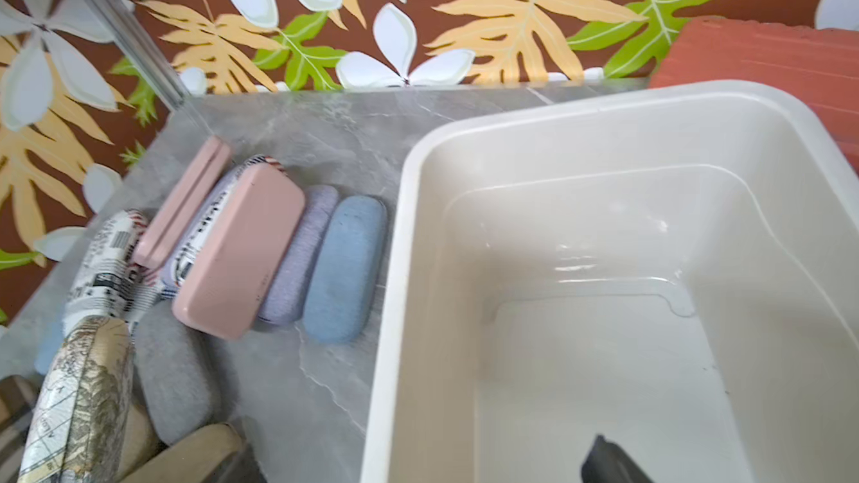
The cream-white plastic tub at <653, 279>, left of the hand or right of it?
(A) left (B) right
(B)
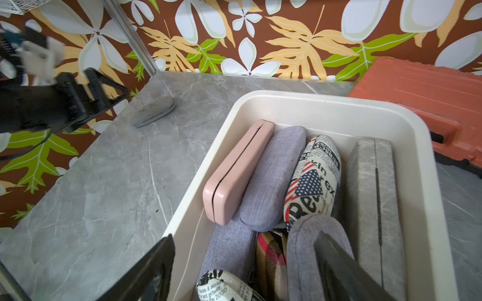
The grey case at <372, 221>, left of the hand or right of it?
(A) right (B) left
(A)
